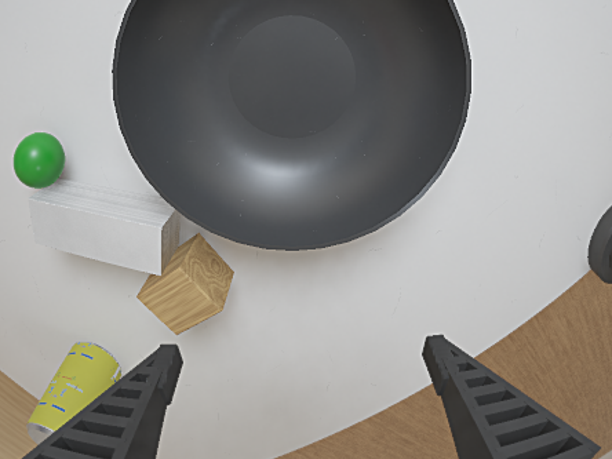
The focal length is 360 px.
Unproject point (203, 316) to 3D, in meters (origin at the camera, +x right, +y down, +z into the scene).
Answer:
(-0.072, 0.061, 0.237)

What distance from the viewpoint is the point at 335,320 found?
0.30 meters

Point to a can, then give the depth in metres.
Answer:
(73, 388), 0.269 metres

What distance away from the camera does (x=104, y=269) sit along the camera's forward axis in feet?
0.92

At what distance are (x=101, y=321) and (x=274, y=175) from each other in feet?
0.79

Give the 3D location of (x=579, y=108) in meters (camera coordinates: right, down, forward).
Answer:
(0.214, -0.096, 0.210)

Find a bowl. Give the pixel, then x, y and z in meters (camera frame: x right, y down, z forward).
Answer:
(291,99), at (-0.009, -0.082, 0.214)

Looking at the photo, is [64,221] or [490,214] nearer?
[64,221]

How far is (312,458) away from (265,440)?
170.0 cm

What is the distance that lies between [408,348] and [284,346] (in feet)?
0.39

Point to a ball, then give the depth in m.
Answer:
[39,160], 0.196 m

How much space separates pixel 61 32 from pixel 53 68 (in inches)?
1.10

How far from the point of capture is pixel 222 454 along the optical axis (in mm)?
430

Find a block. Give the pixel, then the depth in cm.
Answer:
(188, 286), 22.5 cm

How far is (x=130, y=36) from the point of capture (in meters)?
0.16

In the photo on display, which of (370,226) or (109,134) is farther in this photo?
(109,134)

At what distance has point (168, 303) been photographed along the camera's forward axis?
233mm

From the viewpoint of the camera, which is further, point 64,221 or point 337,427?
point 337,427

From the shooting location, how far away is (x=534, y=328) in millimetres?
1280

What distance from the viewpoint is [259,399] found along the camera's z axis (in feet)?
1.18

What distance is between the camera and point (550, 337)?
131.1 centimetres
